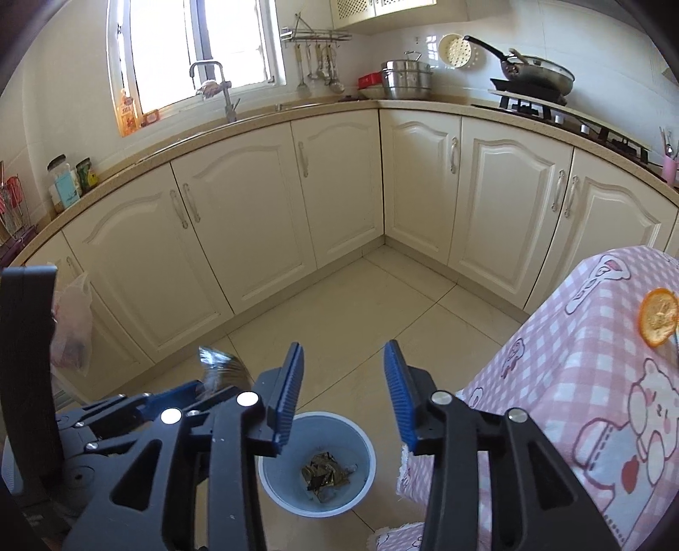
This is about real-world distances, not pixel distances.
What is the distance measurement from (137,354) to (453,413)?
1.148 m

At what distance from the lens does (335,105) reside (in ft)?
2.734

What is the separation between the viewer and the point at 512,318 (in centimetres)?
95.6

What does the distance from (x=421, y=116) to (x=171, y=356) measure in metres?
1.399

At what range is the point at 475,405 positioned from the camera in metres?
0.334

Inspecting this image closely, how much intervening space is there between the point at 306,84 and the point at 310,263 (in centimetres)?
109.2

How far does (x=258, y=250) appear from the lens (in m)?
0.965

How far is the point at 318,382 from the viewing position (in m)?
0.864

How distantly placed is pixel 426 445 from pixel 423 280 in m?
1.189

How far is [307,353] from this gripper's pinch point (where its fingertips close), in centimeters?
87.3

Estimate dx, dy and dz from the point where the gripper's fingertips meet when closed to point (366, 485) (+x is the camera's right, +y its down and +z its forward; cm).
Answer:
(4.6, 35.4, 26.2)

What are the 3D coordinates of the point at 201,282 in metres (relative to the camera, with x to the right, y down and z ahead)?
(-0.516, -0.005, 0.865)

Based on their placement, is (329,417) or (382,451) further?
(382,451)

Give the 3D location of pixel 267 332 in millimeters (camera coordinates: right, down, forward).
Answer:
(-310, 205, 1052)

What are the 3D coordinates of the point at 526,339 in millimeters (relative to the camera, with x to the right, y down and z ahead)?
(211, 64, 240)

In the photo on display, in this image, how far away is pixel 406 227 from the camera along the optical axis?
1.239 metres

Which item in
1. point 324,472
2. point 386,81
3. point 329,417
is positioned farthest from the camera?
point 386,81

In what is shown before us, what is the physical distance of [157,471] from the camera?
41 mm

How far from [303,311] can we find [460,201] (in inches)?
31.31

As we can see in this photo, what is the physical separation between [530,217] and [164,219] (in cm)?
119.3

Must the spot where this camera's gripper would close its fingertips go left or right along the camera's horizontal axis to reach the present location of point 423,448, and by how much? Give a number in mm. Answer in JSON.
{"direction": "right", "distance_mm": 23}

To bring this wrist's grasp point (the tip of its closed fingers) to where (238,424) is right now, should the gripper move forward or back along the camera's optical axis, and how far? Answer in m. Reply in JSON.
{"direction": "back", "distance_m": 0.065}

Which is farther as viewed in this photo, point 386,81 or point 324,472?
point 386,81

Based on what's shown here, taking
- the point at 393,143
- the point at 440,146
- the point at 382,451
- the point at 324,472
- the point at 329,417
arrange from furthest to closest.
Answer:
1. the point at 393,143
2. the point at 440,146
3. the point at 382,451
4. the point at 324,472
5. the point at 329,417

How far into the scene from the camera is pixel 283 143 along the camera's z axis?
80.0cm

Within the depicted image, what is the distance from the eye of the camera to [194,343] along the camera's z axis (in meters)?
0.956

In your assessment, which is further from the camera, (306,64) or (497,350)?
(306,64)
